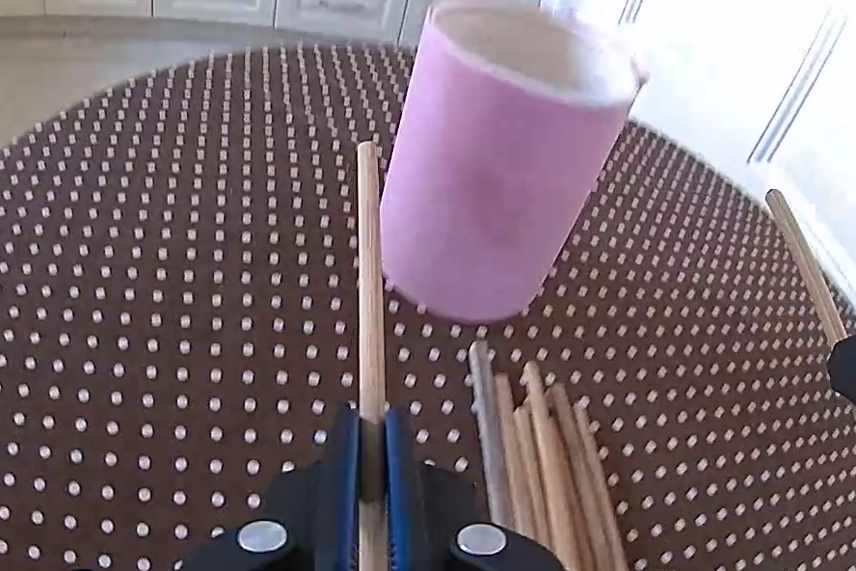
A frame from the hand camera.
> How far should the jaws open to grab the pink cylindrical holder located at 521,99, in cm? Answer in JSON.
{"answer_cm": 7.3}
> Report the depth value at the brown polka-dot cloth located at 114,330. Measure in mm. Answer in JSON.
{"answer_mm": 212}
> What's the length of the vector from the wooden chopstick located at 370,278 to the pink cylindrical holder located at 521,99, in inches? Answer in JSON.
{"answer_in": 2.9}
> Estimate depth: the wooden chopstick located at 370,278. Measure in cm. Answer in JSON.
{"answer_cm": 14.8}
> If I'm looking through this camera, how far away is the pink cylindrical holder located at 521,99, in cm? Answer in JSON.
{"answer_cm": 17.0}
